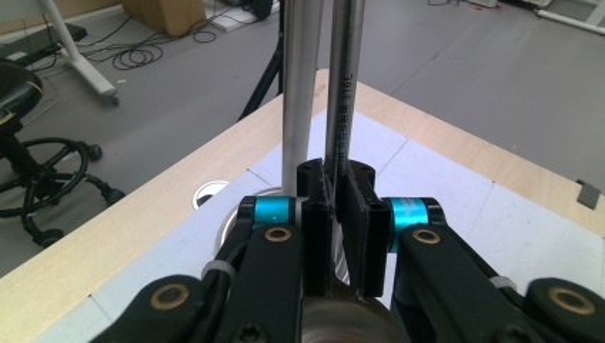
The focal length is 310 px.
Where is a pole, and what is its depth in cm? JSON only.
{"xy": [300, 86], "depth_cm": 16.8}
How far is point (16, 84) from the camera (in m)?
0.774
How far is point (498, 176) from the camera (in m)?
0.434
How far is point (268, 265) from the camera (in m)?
0.060
